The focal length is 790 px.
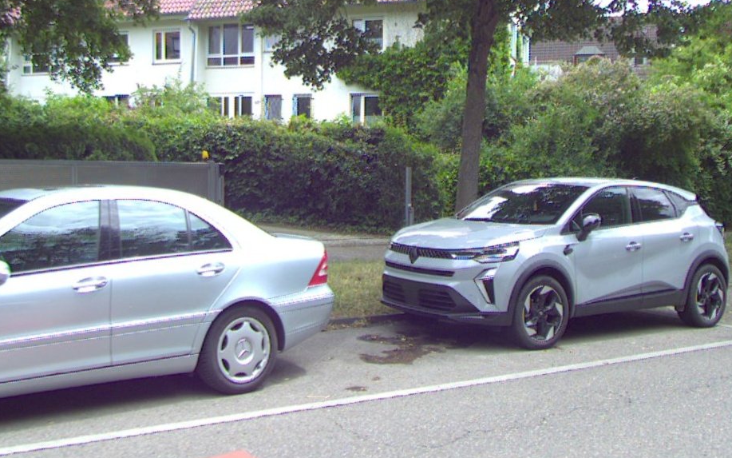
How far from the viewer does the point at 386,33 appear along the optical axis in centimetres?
2910

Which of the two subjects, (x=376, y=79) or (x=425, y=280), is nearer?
(x=425, y=280)

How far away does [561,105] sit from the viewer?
18.5m

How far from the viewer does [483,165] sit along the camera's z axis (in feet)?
61.1

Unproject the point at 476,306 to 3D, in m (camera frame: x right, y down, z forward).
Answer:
(0.99, 0.67, 7.38)

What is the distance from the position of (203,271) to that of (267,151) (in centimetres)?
1129

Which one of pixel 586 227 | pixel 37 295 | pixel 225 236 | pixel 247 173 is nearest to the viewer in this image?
pixel 37 295

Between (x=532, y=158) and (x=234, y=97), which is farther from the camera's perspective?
(x=234, y=97)

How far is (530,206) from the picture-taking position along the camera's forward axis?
31.5 ft

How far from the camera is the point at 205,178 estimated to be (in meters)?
12.9

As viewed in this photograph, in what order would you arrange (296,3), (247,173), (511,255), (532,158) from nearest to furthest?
(511,255) → (296,3) → (247,173) → (532,158)

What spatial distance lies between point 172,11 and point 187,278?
27772 millimetres

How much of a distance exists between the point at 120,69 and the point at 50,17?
19.9 m

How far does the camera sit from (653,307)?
990 cm

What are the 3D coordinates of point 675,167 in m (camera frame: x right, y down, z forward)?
(7.95, -1.57, 21.34)

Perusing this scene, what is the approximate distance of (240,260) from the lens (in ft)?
18.5

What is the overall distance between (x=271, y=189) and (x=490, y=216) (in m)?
9.36

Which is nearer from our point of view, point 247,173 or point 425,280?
point 425,280

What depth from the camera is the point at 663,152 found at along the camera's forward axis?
2056cm

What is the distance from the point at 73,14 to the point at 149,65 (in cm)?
2272

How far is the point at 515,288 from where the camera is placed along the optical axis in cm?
749

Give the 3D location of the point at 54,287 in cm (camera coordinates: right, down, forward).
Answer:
(-188, 34, 461)

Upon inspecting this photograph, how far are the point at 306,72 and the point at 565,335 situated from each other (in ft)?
17.1
